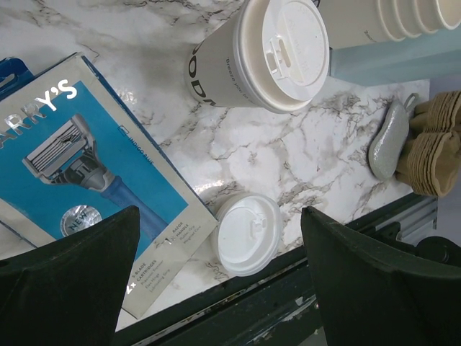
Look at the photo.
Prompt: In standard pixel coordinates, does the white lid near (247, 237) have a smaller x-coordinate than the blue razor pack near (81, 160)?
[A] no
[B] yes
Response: A

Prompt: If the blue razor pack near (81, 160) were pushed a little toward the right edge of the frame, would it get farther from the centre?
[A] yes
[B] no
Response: B

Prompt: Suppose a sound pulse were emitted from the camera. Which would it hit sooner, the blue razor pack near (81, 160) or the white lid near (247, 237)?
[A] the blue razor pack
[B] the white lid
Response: A

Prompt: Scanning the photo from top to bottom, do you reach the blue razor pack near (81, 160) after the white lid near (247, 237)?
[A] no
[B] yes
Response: A

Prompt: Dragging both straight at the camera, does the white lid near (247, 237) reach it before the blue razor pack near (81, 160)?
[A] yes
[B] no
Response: B

